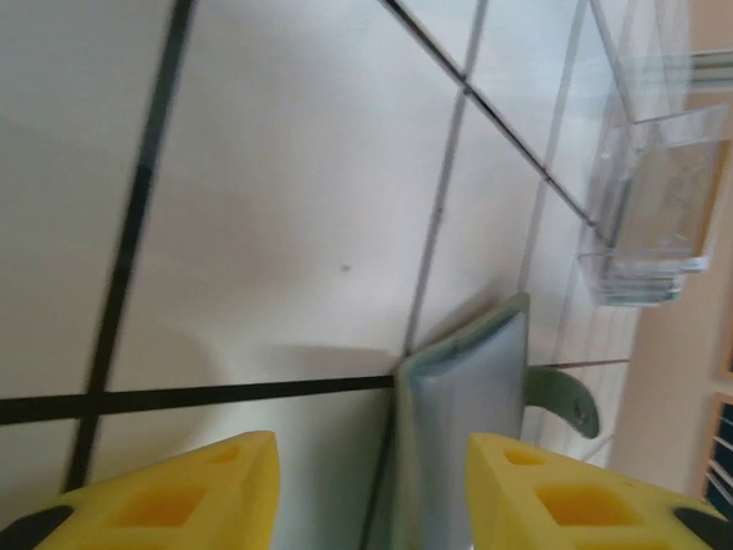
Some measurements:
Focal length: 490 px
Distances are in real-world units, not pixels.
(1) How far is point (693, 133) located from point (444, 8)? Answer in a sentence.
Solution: As the crow flies, point (693, 133) to point (444, 8) is 26.4 centimetres.
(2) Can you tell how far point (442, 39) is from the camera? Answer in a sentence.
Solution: Point (442, 39) lies at roughly 14.7 centimetres from the camera.
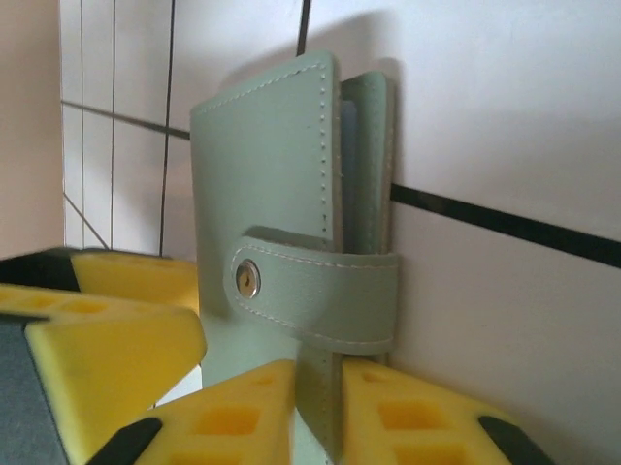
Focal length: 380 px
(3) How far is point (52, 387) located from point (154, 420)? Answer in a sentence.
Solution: As the crow flies, point (52, 387) to point (154, 420) is 3.6 centimetres.
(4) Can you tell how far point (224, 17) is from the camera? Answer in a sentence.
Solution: Point (224, 17) lies at roughly 14.1 centimetres from the camera.
